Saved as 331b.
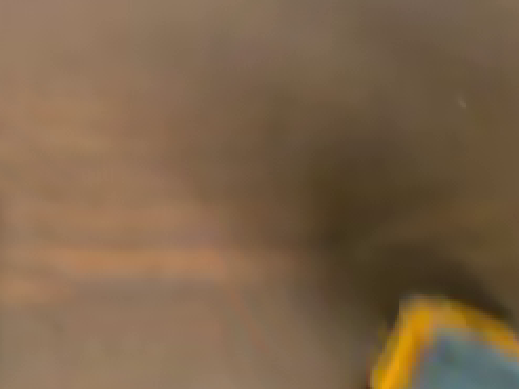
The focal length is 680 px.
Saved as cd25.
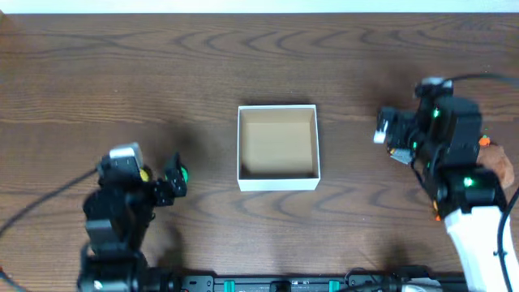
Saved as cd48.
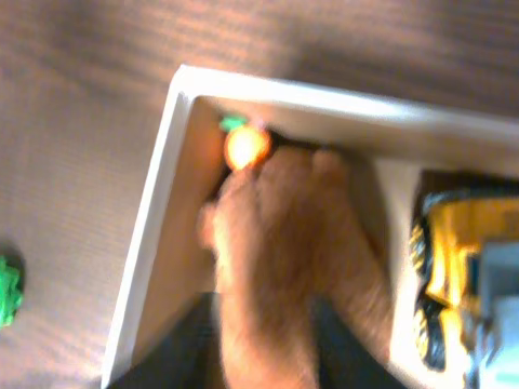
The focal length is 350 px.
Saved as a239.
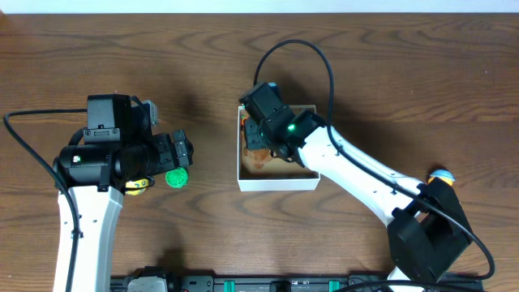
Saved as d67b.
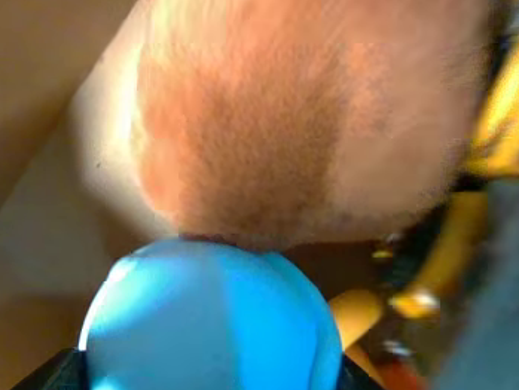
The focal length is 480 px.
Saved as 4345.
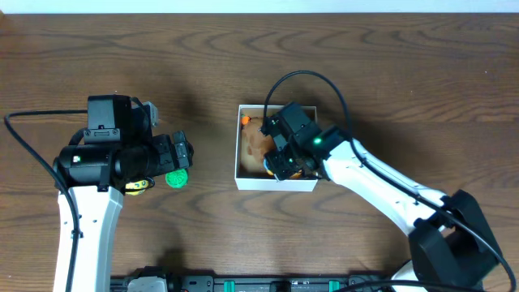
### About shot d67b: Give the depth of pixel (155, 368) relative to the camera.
The distance from the camera to pixel (155, 368) is 8.5cm.

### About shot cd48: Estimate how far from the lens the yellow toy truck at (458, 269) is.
From the lens, the yellow toy truck at (458, 269) is about 13.5cm away.

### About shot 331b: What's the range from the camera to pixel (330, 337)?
From where the picture was taken, pixel (330, 337) is about 33.0cm away.

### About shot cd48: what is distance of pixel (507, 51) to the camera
From where the picture was taken, pixel (507, 51) is about 18.6cm away.

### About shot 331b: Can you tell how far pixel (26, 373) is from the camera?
Pixel (26, 373) appears at a camera distance of 32.3cm.

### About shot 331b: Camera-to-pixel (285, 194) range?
Pixel (285, 194) sits 35.8cm from the camera.

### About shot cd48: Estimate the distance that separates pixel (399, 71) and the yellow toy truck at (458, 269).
In the real scene, pixel (399, 71) and the yellow toy truck at (458, 269) are separated by 11.6cm, point to point.

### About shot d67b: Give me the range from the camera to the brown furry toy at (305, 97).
From the look of it, the brown furry toy at (305, 97) is 8.8cm from the camera.

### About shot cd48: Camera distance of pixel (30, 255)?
The depth at pixel (30, 255) is 24.2cm.

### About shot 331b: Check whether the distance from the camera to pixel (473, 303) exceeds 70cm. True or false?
False

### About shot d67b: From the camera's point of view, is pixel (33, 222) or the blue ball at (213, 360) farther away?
Of the blue ball at (213, 360) and pixel (33, 222), the more remote from the camera is pixel (33, 222).

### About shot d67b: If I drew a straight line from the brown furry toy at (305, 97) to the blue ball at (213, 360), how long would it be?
The straight-line distance between the brown furry toy at (305, 97) and the blue ball at (213, 360) is 5.0cm.

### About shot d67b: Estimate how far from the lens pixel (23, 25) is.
The camera is separated from pixel (23, 25) by 11.2cm.

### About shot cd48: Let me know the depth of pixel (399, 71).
Pixel (399, 71) lies at roughly 19.7cm from the camera.

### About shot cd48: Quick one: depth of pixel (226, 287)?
The picture puts pixel (226, 287) at a depth of 14.4cm.

